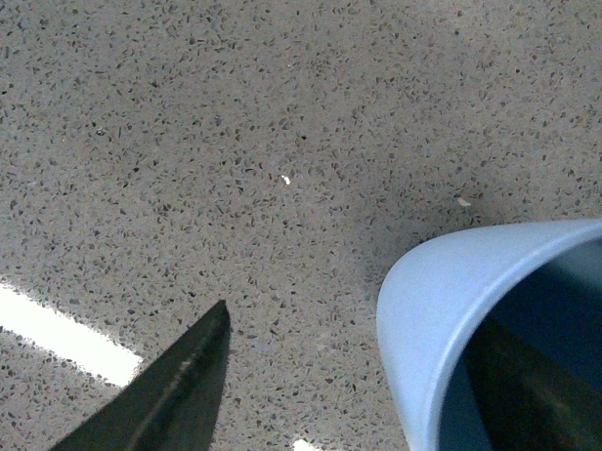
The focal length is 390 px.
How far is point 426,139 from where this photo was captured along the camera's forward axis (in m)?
0.166

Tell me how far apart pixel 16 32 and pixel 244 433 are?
193 millimetres

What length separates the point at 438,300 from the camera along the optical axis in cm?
8.5

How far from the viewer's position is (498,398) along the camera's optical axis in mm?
73

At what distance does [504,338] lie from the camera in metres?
0.080

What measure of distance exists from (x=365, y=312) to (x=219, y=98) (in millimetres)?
109

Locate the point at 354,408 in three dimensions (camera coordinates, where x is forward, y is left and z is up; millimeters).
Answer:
(160, -22, -76)

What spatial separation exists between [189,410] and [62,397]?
128 mm

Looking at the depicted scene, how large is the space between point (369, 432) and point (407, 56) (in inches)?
6.31

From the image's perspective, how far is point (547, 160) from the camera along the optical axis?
167mm

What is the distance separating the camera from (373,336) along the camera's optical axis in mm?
162

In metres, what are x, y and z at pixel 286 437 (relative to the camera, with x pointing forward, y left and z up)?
(0.159, 0.006, -0.088)

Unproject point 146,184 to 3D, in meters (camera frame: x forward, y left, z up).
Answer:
(0.162, 0.064, 0.017)

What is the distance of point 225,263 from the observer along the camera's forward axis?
16.1 centimetres

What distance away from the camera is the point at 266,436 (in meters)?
0.159

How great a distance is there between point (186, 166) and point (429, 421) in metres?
0.132

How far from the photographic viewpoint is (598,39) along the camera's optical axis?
0.170 meters

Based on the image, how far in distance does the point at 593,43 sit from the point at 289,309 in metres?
0.175
